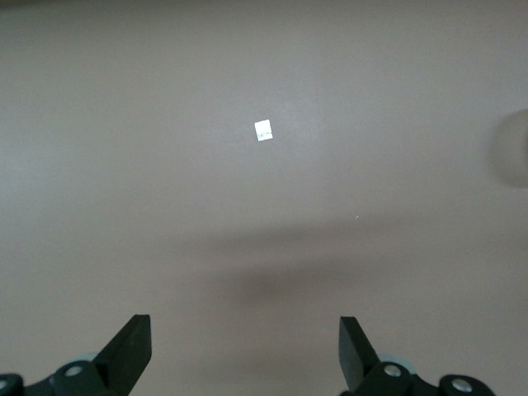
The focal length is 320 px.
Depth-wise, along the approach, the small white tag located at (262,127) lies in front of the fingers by 37 centimetres.
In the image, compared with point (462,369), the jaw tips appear higher.
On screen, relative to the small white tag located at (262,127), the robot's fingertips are lower.
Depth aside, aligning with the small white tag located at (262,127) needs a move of 0 centimetres to the right and 15 centimetres up.
